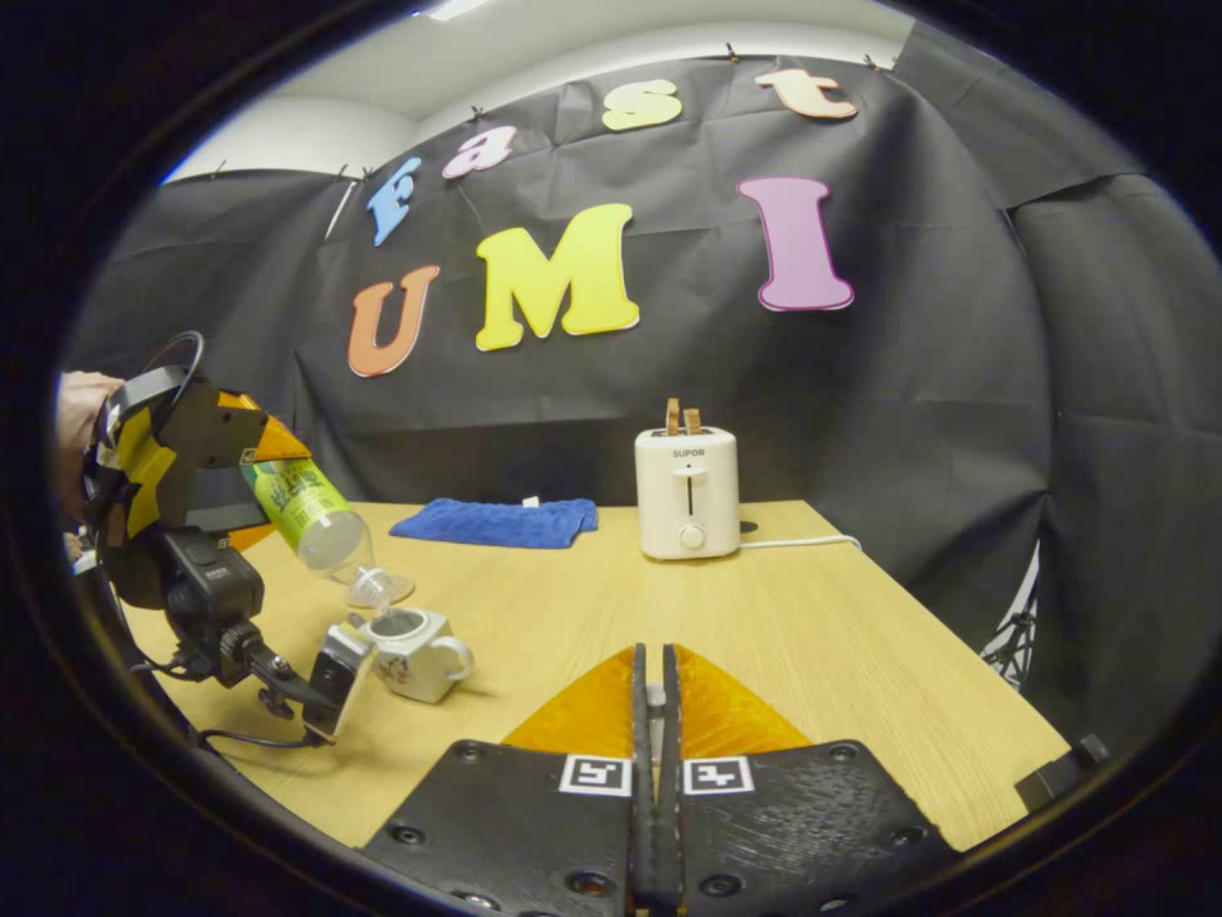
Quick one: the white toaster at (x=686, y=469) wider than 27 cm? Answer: nope
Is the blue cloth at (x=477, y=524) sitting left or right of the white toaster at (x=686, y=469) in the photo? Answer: left
